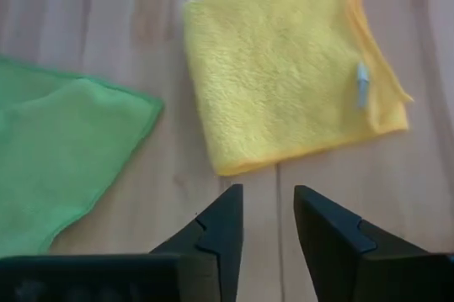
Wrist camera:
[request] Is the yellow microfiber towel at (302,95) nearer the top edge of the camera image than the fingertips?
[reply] yes
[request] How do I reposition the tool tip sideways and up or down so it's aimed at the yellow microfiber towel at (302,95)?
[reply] right by 31 mm, up by 20 mm
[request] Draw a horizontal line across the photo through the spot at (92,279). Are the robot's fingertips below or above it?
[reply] above
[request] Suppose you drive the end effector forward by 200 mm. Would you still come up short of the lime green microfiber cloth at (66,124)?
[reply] no
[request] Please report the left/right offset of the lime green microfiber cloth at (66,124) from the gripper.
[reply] left by 166 mm
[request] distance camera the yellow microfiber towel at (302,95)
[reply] 215 mm
